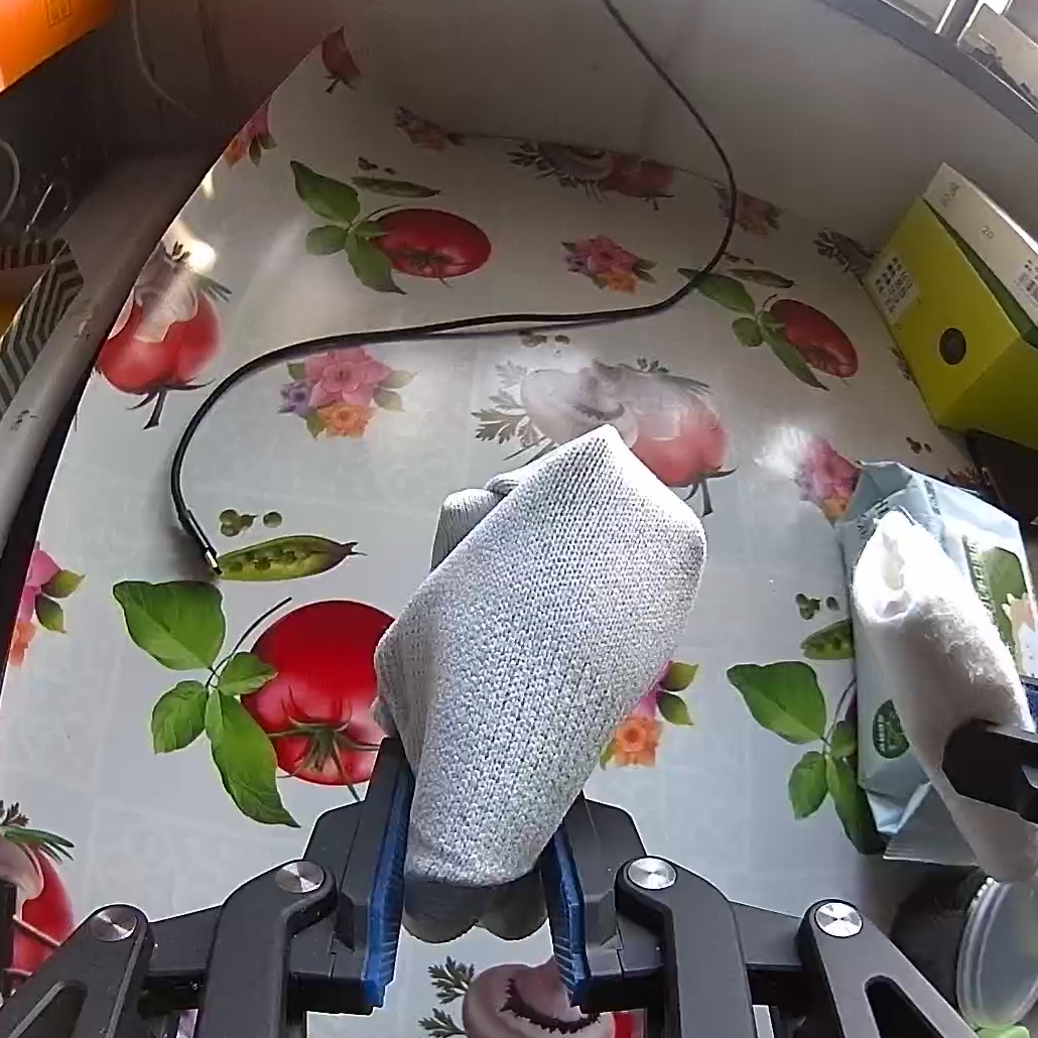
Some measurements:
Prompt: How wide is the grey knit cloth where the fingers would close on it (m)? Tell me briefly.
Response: Best guess: 0.039 m.

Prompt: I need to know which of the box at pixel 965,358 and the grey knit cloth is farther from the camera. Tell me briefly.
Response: The box is more distant.

